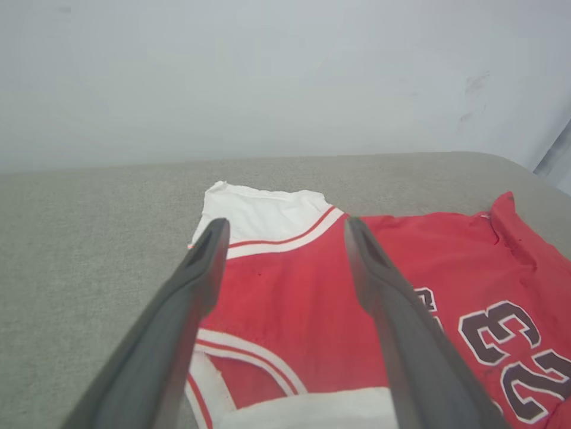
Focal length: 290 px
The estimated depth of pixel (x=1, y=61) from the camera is 0.394 m.
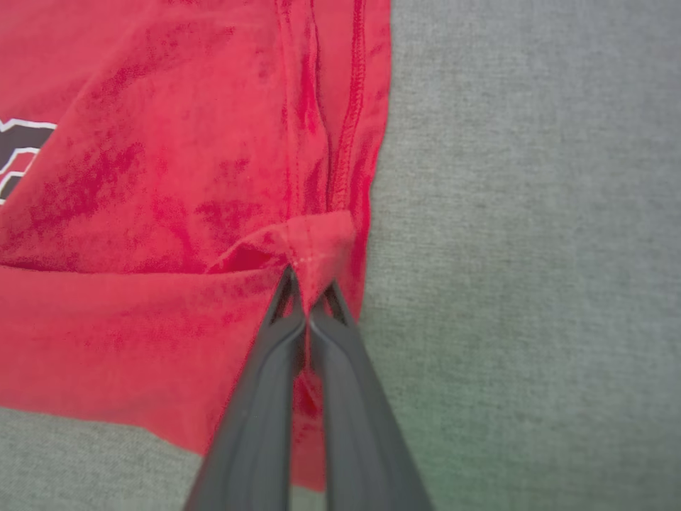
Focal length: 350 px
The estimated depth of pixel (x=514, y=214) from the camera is 0.129 m.
